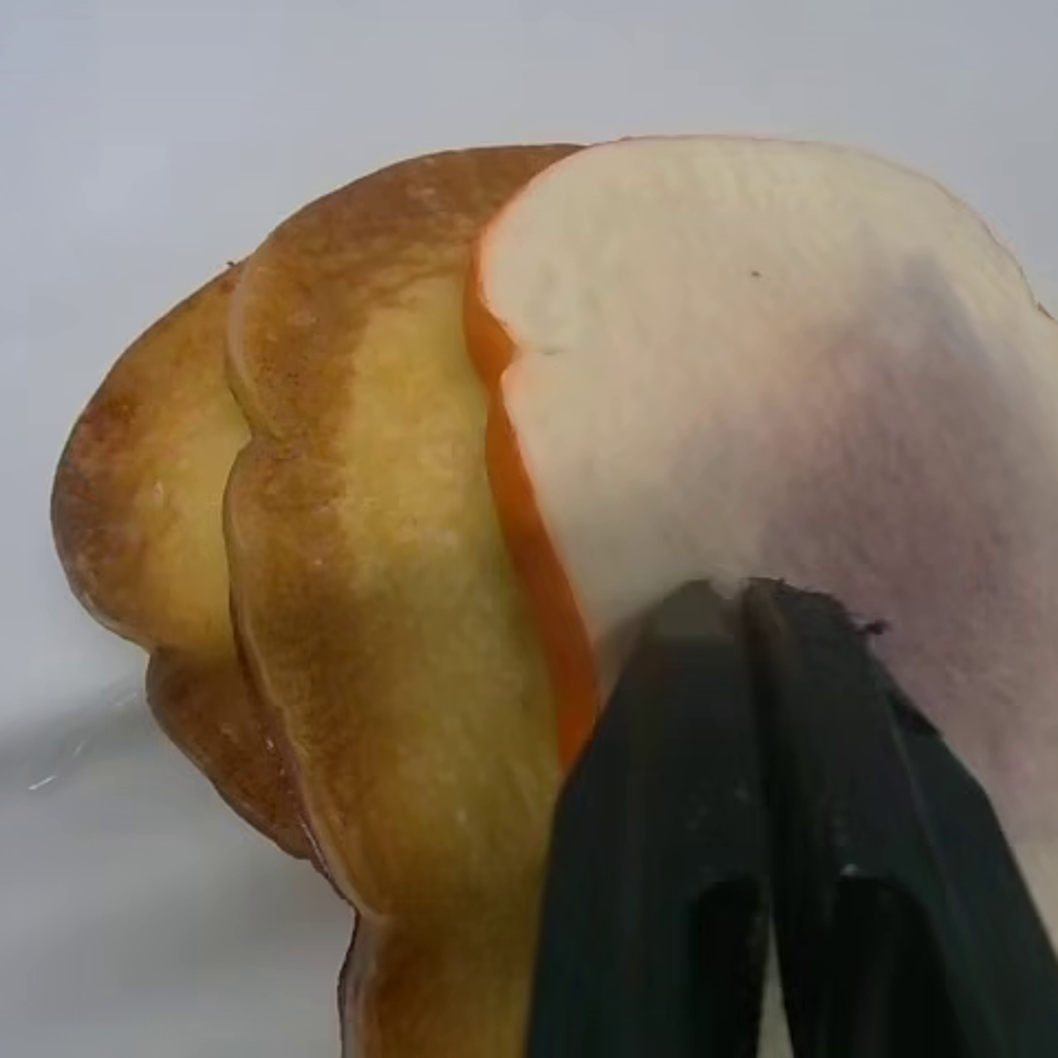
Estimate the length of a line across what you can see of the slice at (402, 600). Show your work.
Real size ≈ 3.2 cm
Edge pixels: (232, 597), (521, 603)
Size in the image = √((521 - 232)² + (603 - 597)²) = 289 px
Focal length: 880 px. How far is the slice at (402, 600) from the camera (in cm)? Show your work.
Distance = focal length · real size / size in the image = 880 · 3.2 / 289 = 9.7 cm
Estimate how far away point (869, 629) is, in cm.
10.3
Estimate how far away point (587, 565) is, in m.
0.09
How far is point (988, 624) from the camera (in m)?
0.11
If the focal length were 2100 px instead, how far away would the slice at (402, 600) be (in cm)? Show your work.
Distance = focal length · real size / size in the image = 2100 · 3.2 / 289 = 23.3 cm
